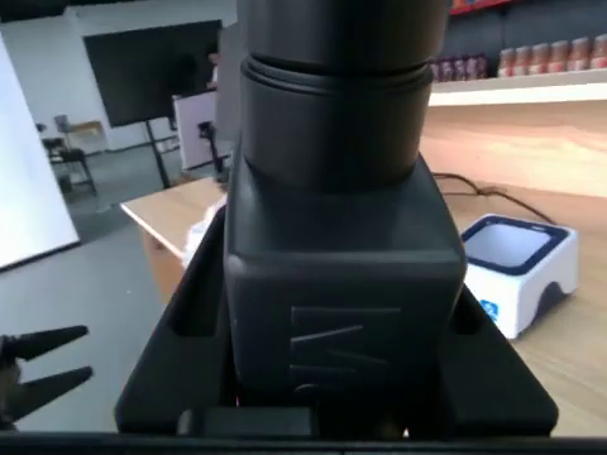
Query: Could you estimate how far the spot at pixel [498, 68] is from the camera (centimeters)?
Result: 222.2 centimeters or so.
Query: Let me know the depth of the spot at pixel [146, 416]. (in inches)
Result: Depth: 2.6 inches.
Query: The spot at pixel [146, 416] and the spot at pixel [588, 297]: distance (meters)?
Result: About 0.461 meters, straight-line.
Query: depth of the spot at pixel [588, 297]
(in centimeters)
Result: 41.4 centimeters from the camera.
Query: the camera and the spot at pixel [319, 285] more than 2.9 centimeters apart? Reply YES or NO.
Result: YES.
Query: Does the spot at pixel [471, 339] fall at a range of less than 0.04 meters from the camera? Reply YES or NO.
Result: NO.
